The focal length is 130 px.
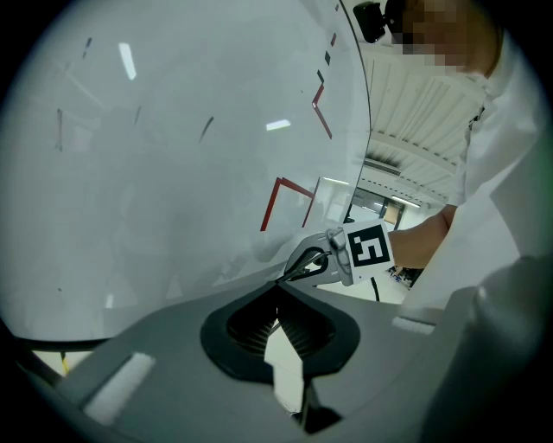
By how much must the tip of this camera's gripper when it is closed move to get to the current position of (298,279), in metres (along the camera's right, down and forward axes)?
(0.034, 0.062, 0.129)

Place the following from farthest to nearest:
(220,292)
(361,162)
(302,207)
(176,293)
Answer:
(361,162) > (302,207) > (220,292) > (176,293)

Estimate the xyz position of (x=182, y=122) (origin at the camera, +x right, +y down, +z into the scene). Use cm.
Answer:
(-7.0, -7.2, 7.1)

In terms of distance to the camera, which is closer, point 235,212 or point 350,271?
point 235,212

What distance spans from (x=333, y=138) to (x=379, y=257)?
275 mm

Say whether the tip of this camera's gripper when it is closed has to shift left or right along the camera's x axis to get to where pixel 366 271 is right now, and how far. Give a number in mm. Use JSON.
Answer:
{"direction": "right", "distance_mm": 118}

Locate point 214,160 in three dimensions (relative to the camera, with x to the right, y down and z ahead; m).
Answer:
(-0.055, -0.053, 0.104)

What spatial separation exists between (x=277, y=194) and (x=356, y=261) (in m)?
0.15

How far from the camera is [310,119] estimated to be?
182 millimetres

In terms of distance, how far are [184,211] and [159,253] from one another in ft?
0.15

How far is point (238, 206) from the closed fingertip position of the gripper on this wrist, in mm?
92

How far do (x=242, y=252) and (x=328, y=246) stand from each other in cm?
15.0

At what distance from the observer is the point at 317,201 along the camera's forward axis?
12.65 inches

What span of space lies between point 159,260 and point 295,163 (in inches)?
8.29

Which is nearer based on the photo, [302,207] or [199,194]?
[199,194]

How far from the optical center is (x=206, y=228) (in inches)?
4.81

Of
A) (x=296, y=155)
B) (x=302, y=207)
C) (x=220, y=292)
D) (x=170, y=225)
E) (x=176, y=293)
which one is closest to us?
(x=170, y=225)

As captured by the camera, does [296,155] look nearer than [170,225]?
No

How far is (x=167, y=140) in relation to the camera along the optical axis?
6.8 centimetres

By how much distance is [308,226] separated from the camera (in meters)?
0.33

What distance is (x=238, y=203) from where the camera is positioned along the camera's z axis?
142 mm

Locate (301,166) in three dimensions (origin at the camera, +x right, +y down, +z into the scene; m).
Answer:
(0.043, -0.091, 0.211)

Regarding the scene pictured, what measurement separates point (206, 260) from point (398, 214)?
6.71 metres

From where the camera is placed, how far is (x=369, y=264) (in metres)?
0.15

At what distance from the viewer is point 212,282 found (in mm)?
150

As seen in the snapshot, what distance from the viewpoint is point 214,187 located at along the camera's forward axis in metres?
0.11

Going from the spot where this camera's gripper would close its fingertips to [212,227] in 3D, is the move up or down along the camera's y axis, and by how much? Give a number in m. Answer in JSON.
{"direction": "up", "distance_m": 0.046}
